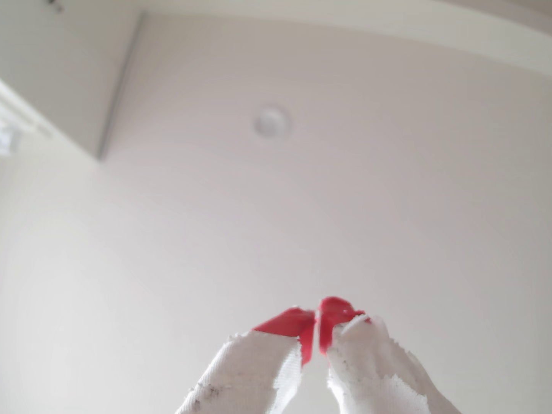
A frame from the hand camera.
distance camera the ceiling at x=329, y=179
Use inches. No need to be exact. 39 inches
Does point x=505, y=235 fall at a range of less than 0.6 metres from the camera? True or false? false
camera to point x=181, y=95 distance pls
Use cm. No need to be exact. 99 centimetres
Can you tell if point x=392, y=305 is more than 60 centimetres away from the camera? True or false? true
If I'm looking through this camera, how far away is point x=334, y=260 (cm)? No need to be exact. 96 centimetres
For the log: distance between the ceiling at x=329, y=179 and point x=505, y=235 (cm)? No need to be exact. 42 centimetres
